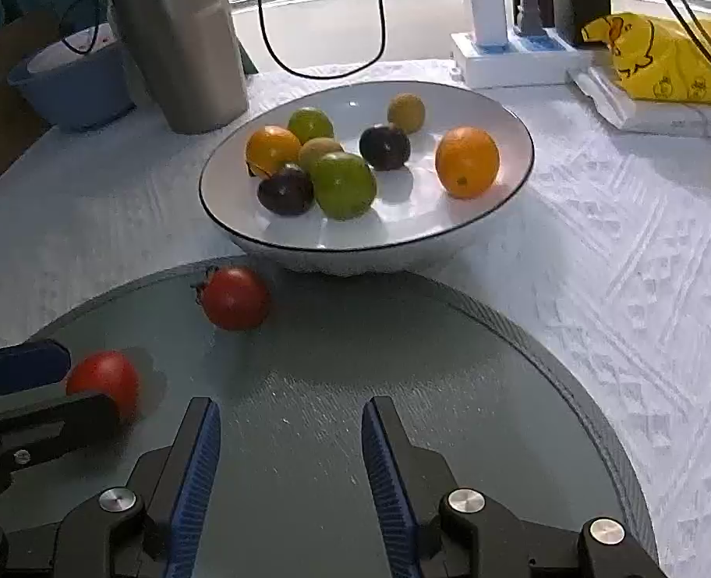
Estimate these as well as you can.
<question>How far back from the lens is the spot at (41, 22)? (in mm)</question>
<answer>402 mm</answer>
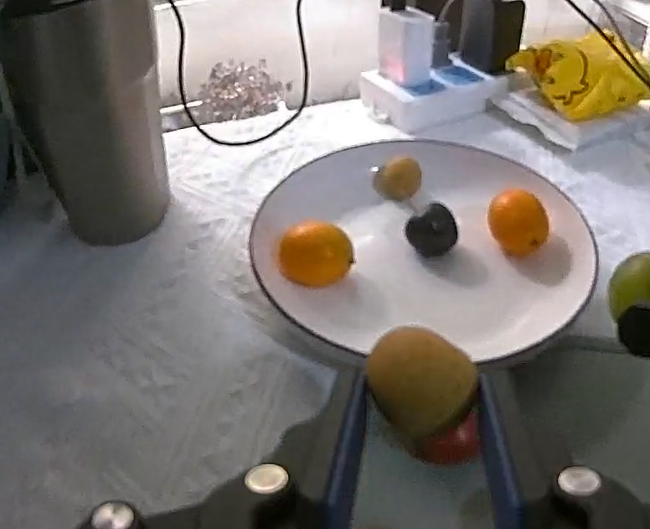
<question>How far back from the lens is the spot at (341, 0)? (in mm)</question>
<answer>1754 mm</answer>
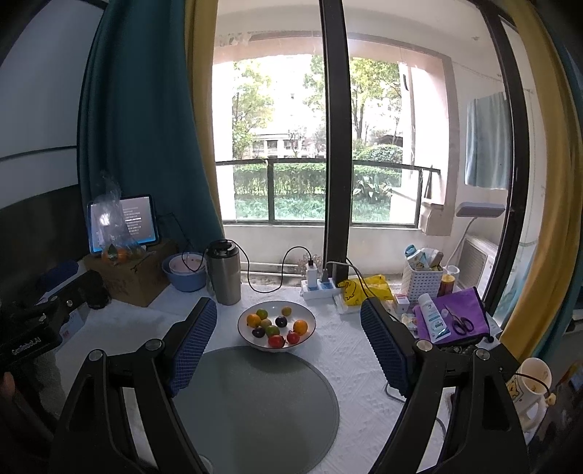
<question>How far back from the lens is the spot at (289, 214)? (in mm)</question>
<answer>2197 mm</answer>
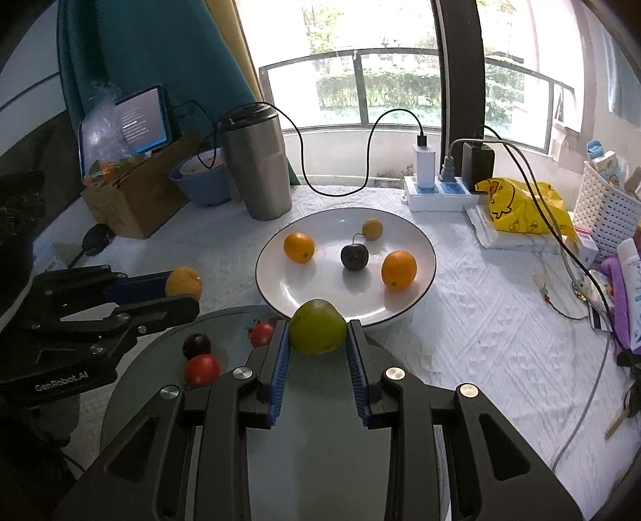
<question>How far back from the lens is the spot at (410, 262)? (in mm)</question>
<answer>209 mm</answer>
